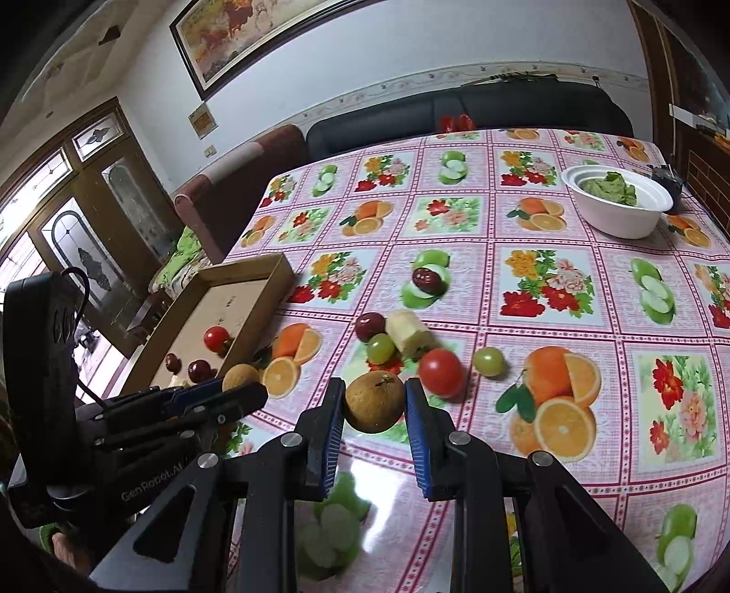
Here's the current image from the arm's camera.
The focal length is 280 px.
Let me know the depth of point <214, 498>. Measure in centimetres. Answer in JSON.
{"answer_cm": 6.0}

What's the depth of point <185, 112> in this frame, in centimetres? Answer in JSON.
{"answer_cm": 163.8}

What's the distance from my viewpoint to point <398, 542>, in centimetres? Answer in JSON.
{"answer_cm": 13.1}

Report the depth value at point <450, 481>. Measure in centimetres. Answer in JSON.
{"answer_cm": 7.0}

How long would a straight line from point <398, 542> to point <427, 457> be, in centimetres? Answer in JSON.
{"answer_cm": 10.9}

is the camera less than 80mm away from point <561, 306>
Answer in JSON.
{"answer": false}

